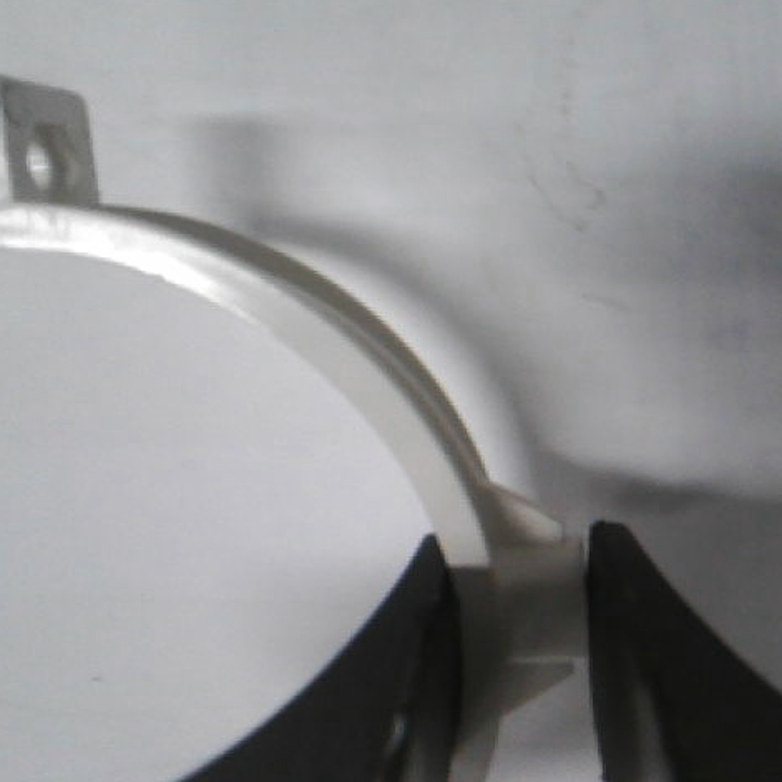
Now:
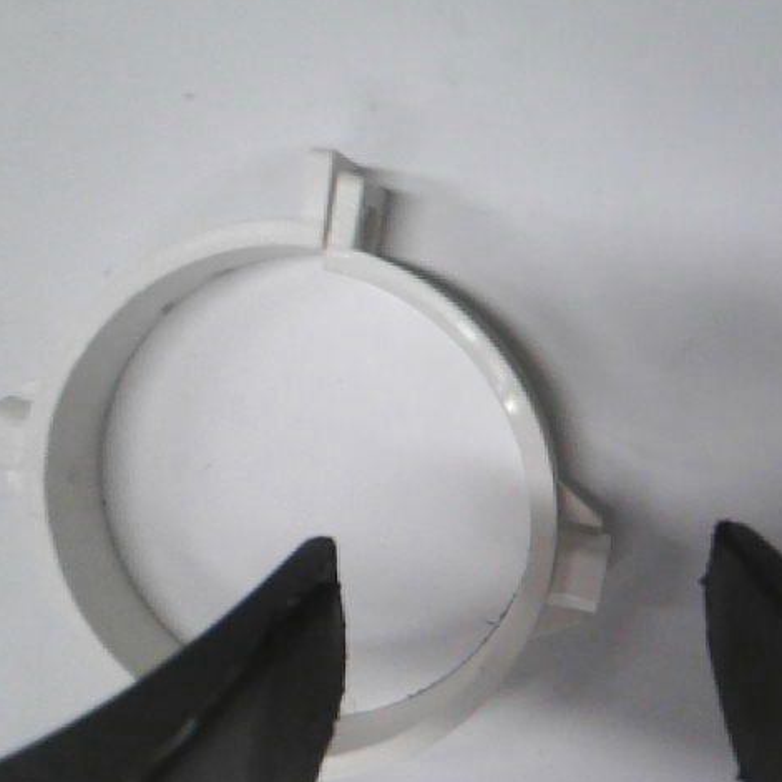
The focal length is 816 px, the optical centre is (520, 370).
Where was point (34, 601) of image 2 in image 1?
out of view
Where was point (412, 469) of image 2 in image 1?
out of view
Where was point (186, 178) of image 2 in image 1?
out of view
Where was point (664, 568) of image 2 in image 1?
out of view
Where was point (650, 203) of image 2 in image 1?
out of view
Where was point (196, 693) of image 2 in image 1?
on the gripper
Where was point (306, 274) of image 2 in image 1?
out of view
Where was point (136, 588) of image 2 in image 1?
out of view
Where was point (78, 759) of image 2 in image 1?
on the gripper
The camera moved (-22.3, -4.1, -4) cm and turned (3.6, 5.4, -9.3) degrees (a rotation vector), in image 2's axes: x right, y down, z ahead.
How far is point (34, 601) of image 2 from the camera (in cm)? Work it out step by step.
In image 1: out of view, so can't triangulate
Depth by eye ≈ 20.8 cm
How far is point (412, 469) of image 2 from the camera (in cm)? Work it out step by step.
In image 1: out of view, so can't triangulate
Depth by eye ≈ 20.0 cm
